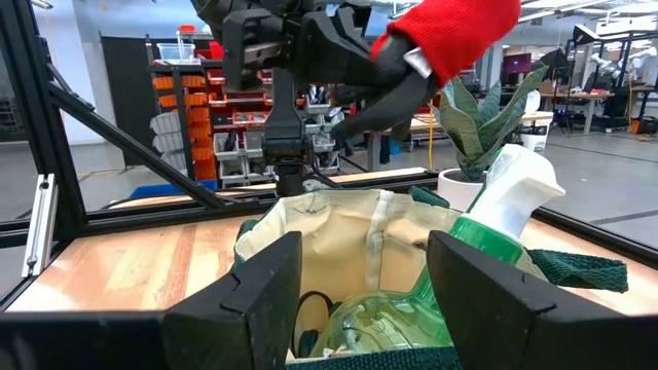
Pointing the fingers straight at the green spray bottle calls for a shift of 0.019 m to the right and 0.071 m down.
The white nozzle at pixel (521, 186) is located 0.105 m from the end effector's fingertips.
For the fingertips to be even with the white pot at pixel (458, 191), the arm must advance 0.380 m.
For the fingers to line up with the white pot, the hand should shift 0.183 m to the right.
